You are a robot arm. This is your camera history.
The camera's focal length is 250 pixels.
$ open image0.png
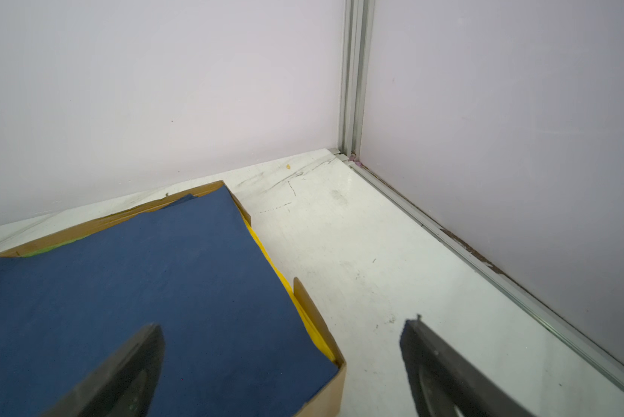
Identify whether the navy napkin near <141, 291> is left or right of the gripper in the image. left
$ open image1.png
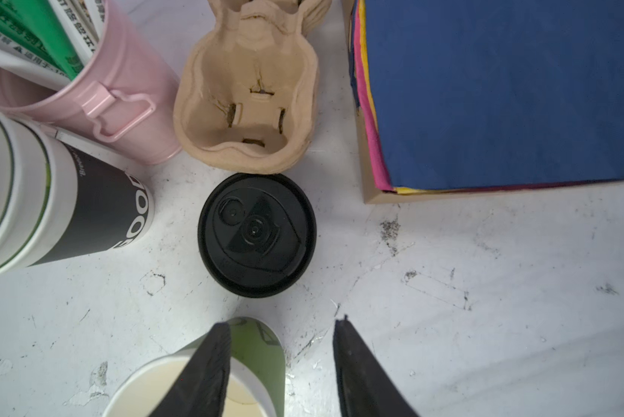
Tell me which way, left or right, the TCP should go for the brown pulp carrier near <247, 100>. left
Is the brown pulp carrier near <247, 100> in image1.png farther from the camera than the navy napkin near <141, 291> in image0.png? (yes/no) yes
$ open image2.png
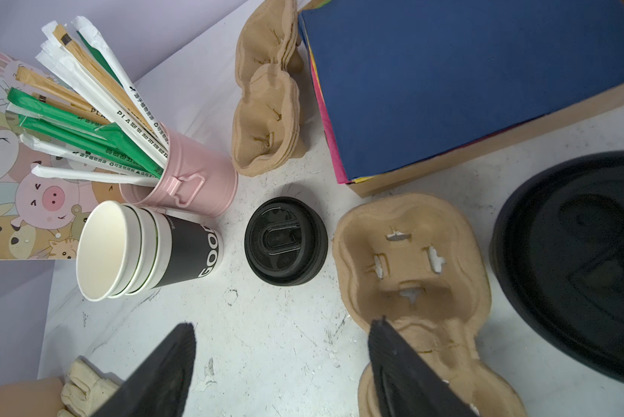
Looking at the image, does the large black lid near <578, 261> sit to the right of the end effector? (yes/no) yes
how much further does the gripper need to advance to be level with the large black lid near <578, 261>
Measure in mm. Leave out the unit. 19
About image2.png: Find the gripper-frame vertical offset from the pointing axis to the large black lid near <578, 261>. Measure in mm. up: 18
